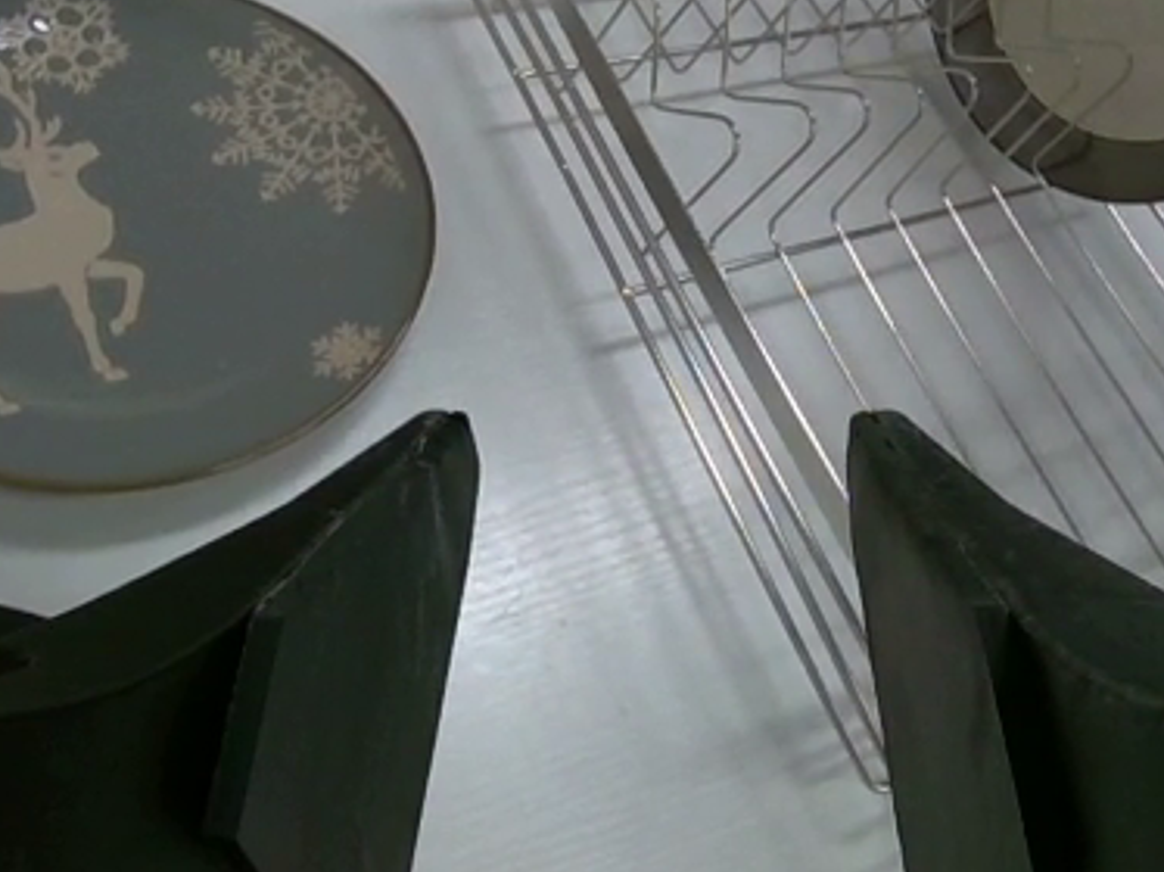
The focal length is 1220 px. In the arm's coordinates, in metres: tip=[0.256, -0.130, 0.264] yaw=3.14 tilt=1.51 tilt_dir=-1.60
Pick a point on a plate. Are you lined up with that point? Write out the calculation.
Plate: pixel (82, 225)
Spot straight below the gripper: (409, 843)
Error right in the image ≈ -0.135 m
Error up in the image ≈ 0.187 m
Image right, in the arm's axes = (cos(yaw), sin(yaw)) = (cos(3.14), sin(3.14)) = (-1.000, 0.002)
Image up, in the arm's axes = (-sin(yaw), cos(yaw)) = (-0.002, -1.000)
Move = error right * image right + error up * image up = -0.135 * (-1.000, 0.002) + 0.187 * (-0.002, -1.000) = (0.135, -0.187) m
Target = tip + move = (0.256, -0.130) + (0.135, -0.187) = (0.391, -0.317) m
Distance to move = sqrt(0.135^2 + (-0.187)^2) = 0.231 m
Lined up (within 0.02 m)? 0.231 >= 0.02, so no
